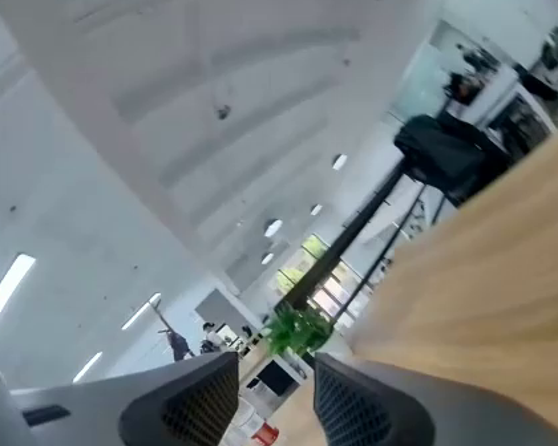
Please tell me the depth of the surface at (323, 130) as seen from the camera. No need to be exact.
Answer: It's about 20 ft away.
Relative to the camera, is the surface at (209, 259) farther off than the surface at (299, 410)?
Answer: Yes.
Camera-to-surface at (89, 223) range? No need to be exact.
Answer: Estimated at 7 ft.
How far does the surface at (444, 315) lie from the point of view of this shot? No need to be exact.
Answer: Roughly 1 ft.
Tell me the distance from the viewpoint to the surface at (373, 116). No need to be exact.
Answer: Roughly 19 ft.
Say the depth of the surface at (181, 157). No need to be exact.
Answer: Estimated at 10 ft.
